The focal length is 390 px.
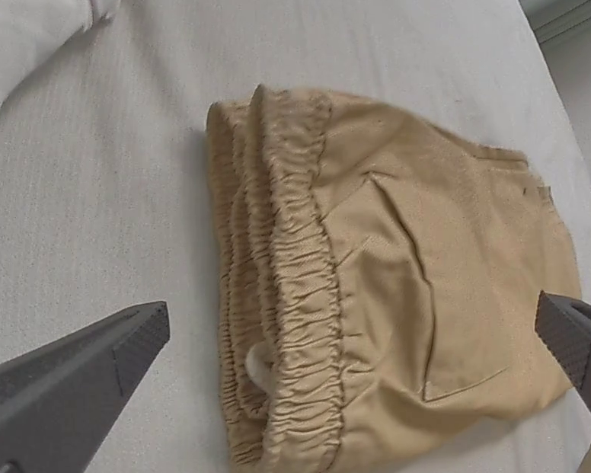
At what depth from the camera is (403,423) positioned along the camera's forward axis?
0.548ft

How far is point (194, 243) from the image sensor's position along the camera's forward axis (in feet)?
0.544

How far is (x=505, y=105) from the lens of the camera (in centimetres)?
48.8

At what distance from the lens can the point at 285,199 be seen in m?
0.146

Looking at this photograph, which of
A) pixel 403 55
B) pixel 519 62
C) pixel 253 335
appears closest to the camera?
pixel 253 335

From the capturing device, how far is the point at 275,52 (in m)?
0.214

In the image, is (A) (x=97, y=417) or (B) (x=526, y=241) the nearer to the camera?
(A) (x=97, y=417)

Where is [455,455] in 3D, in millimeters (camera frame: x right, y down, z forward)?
(100, 152, 249)

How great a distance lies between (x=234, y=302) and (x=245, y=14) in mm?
158

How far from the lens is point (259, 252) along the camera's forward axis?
0.148 m

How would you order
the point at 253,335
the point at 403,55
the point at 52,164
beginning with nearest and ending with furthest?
1. the point at 52,164
2. the point at 253,335
3. the point at 403,55

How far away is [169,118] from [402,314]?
0.133 meters

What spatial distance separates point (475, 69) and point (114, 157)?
46.4 cm

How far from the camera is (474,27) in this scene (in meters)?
0.504

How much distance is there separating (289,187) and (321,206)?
2.3 centimetres

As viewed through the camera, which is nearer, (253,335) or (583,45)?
(253,335)

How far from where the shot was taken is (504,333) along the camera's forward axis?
24.6 centimetres

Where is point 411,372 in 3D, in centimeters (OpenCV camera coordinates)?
(4.8, 6.1, 17.1)

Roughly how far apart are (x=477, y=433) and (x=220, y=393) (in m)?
0.208

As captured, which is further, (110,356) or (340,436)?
(340,436)

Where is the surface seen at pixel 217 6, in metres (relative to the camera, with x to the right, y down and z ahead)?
(-0.047, -0.123, 0.191)

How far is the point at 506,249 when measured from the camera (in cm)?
33.9

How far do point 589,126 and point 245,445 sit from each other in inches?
81.17
